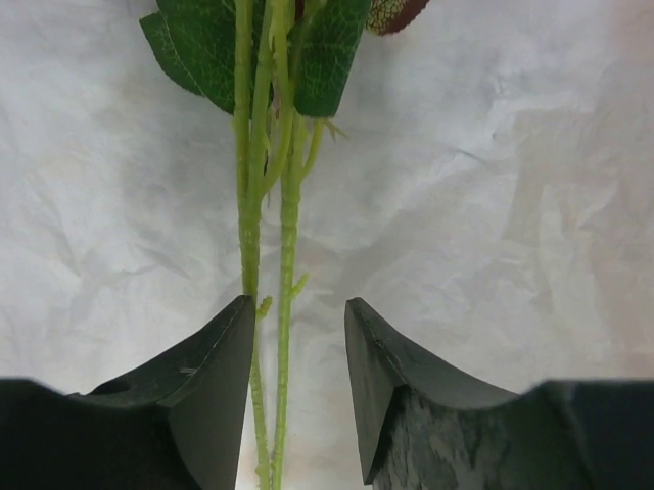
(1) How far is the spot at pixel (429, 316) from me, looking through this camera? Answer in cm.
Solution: Approx. 21.3 cm
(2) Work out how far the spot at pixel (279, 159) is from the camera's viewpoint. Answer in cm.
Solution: Approx. 15.4 cm
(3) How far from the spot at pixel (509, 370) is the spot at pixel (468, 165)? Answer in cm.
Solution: Approx. 11.5 cm
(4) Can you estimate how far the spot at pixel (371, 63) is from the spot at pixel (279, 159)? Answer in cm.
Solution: Approx. 5.0 cm
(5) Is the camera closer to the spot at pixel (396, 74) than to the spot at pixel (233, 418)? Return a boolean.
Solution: False
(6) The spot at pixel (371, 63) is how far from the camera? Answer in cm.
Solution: Approx. 16.2 cm
